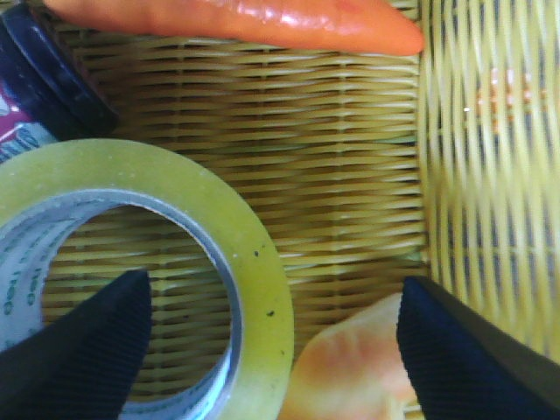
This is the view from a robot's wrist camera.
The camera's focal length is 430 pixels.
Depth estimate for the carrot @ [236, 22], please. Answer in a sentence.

Relative to the camera, the carrot @ [236, 22] sits at a depth of 5.9 in.

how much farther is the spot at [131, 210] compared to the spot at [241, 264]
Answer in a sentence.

Relative to the camera, the spot at [131, 210] is deeper than the spot at [241, 264] by 1.8 in.

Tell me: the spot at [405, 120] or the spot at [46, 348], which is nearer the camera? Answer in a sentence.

From the camera's viewpoint, the closer of the spot at [405, 120] and the spot at [46, 348] is the spot at [46, 348].

